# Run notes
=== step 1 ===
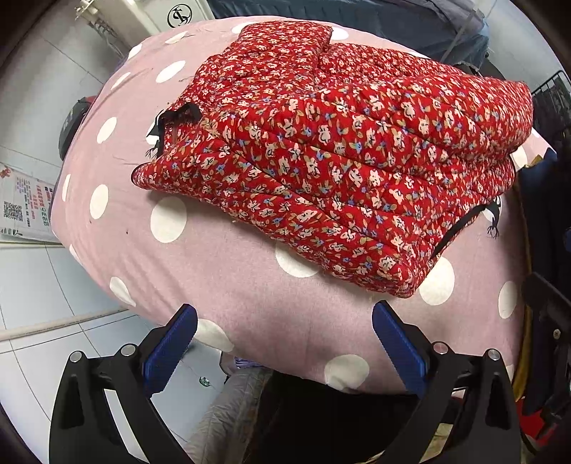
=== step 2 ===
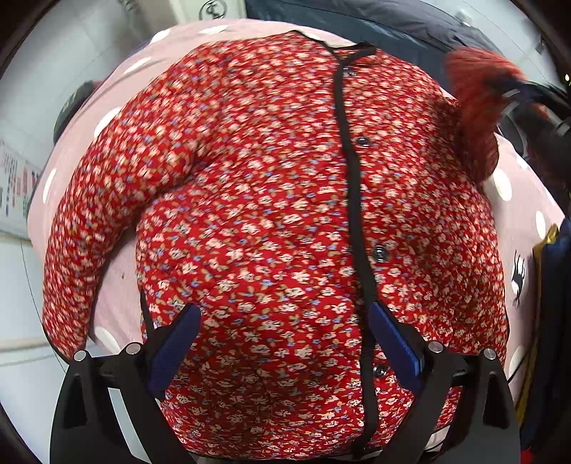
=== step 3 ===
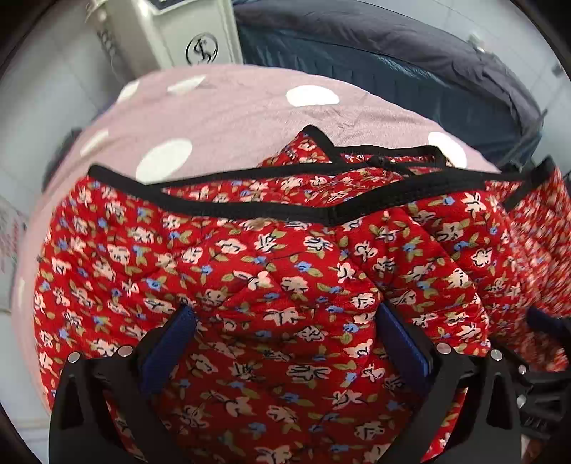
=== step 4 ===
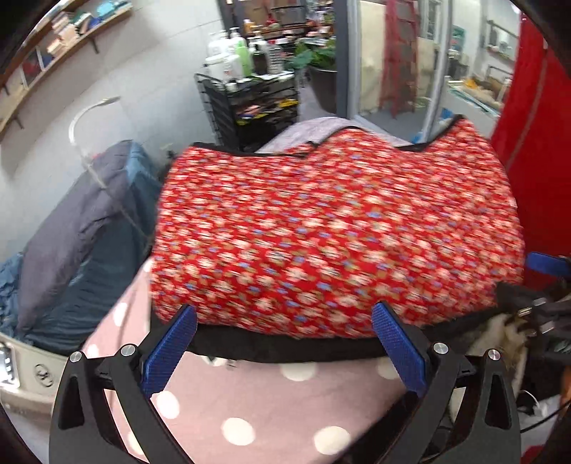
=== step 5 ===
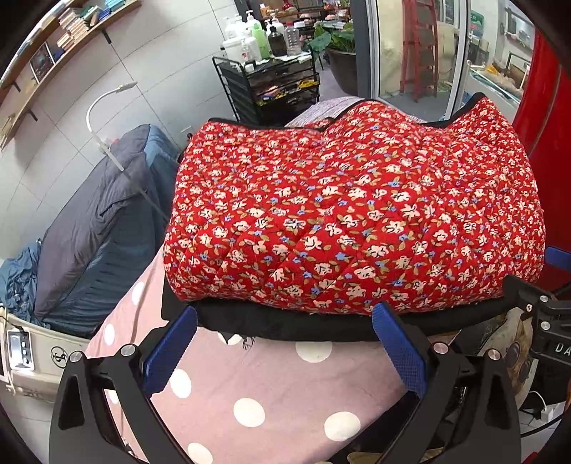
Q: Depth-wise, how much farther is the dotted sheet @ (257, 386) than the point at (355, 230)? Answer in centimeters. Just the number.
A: 19.8
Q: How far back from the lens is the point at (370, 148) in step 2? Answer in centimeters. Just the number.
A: 21.8
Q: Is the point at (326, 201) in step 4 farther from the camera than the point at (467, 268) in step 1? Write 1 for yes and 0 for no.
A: 0
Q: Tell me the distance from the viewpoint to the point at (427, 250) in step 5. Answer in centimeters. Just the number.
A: 15.6
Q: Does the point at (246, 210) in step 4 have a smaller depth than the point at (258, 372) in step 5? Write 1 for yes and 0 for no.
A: 1
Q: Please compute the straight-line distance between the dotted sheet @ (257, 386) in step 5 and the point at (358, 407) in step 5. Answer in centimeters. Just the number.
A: 20.1
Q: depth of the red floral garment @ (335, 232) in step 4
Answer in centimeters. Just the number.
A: 18.5
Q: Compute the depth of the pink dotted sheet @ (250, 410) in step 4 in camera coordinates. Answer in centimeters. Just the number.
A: 33.4
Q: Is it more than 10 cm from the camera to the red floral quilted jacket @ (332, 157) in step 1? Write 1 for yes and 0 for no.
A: 1
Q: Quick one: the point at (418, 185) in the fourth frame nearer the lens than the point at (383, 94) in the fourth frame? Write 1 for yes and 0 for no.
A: 1
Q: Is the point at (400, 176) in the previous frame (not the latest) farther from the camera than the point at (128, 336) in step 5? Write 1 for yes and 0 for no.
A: 0
